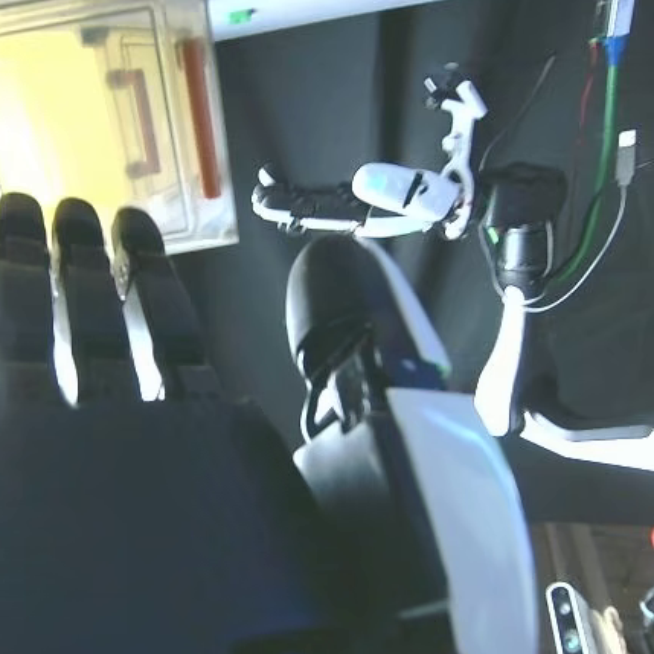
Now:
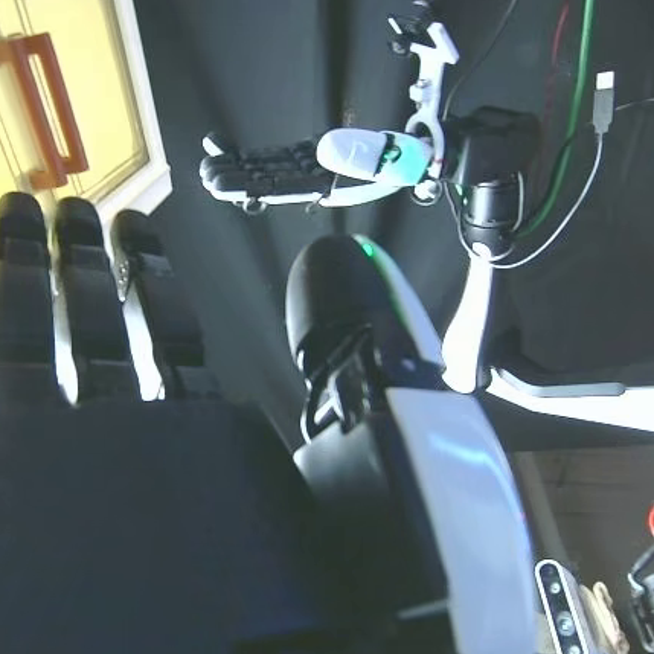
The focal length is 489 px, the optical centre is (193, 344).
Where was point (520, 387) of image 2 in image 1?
[553, 431]
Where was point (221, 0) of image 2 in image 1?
[288, 68]
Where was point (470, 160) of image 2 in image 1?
[498, 206]
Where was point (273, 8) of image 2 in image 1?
[334, 76]
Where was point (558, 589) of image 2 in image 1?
[568, 610]
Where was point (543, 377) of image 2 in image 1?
[577, 422]
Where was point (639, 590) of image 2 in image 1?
[651, 618]
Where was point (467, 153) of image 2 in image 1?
[495, 199]
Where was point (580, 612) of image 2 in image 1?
[587, 632]
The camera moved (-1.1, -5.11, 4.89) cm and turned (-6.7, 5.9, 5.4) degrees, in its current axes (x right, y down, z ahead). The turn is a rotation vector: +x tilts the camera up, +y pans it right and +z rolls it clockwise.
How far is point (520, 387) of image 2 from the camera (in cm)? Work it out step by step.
In image 1: (553, 431)
Lens distortion: too large to triangulate
Depth ≈ 52.0 cm
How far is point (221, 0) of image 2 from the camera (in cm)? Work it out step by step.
In image 1: (288, 68)
Lens distortion: too large to triangulate
Depth ≈ 66.8 cm
